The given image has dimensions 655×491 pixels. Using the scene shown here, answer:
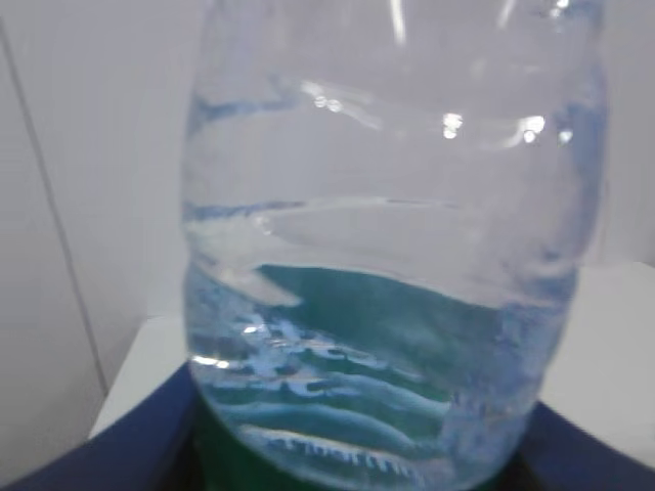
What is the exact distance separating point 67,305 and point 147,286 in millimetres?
185

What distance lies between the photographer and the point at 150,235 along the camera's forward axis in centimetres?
104.5

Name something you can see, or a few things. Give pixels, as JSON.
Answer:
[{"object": "water bottle", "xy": [389, 257]}]

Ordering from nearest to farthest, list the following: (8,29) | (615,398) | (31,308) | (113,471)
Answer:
(113,471), (615,398), (8,29), (31,308)

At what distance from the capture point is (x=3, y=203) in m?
1.015

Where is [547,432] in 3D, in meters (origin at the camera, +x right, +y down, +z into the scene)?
(0.034, 0.031, 0.078)

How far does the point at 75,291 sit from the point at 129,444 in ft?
3.742

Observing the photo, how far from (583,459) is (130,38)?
0.988 meters

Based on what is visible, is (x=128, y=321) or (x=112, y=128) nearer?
(x=112, y=128)

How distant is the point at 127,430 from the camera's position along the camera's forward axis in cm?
8.0

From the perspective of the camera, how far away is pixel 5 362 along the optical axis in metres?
1.151

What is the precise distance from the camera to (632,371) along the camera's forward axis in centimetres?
83.0

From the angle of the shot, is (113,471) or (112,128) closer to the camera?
(113,471)

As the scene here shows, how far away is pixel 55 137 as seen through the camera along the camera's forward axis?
3.128 ft

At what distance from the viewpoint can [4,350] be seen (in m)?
1.140

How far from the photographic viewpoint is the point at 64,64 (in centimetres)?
90.7

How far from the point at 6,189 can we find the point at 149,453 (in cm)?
112.4

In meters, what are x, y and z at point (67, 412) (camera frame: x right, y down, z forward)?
(-0.621, 0.436, 1.205)
